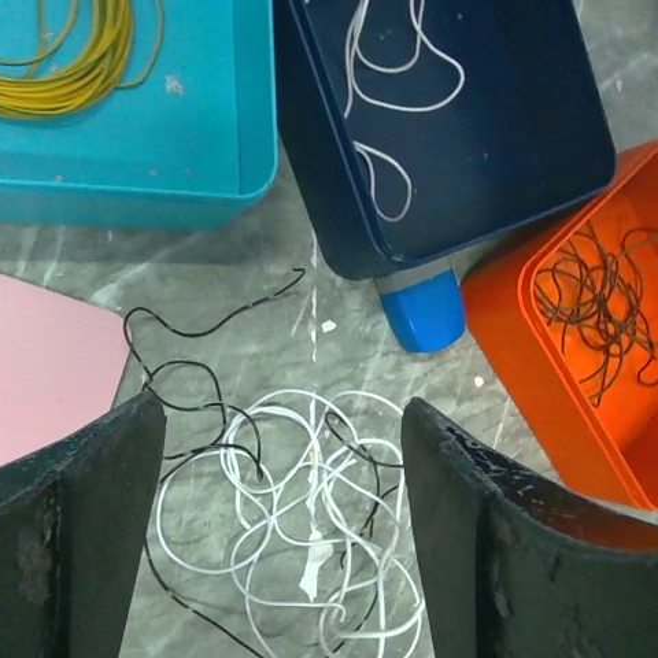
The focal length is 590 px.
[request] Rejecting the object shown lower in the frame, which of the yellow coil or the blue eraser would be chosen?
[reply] The yellow coil
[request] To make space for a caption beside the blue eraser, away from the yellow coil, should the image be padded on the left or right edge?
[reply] Right
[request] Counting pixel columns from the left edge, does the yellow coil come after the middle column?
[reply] No
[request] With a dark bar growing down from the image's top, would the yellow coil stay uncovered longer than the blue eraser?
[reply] No
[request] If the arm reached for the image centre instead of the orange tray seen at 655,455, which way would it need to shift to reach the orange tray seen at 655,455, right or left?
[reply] Right
